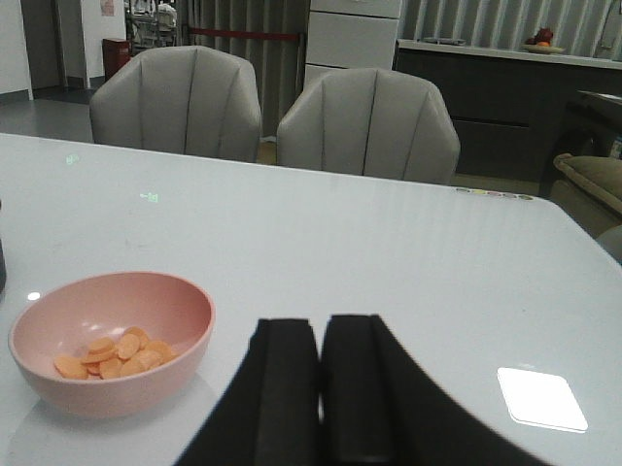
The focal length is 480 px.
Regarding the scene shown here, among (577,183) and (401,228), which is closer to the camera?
(401,228)

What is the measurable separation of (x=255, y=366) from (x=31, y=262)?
1.651 ft

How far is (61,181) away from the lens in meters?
0.751

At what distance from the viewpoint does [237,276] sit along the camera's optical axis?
526 mm

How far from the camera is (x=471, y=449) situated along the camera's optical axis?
0.227 ft

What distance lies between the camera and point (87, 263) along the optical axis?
0.523 meters

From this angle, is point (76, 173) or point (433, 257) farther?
point (76, 173)

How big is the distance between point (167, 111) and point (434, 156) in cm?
76.3

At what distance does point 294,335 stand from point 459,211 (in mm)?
719

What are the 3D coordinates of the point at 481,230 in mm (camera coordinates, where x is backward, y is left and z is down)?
(-715, -258, 13)

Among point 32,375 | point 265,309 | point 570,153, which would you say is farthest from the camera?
point 570,153

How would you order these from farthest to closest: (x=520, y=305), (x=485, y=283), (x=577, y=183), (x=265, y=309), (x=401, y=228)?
(x=577, y=183) > (x=401, y=228) > (x=485, y=283) > (x=520, y=305) > (x=265, y=309)

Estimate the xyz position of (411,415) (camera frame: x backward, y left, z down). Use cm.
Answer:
(-7.8, -1.7, 3.1)

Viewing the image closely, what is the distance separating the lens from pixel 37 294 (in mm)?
460

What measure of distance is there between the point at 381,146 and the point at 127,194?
763mm

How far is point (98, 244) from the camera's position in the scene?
56.6 cm

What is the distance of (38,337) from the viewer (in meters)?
0.351

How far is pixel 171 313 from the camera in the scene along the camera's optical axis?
400 millimetres

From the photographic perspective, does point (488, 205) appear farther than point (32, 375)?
Yes

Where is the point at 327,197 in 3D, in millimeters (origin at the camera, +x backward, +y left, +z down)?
(-786, -31, -40)

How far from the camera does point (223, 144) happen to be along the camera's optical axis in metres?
1.349

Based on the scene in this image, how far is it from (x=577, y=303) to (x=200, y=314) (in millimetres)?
420
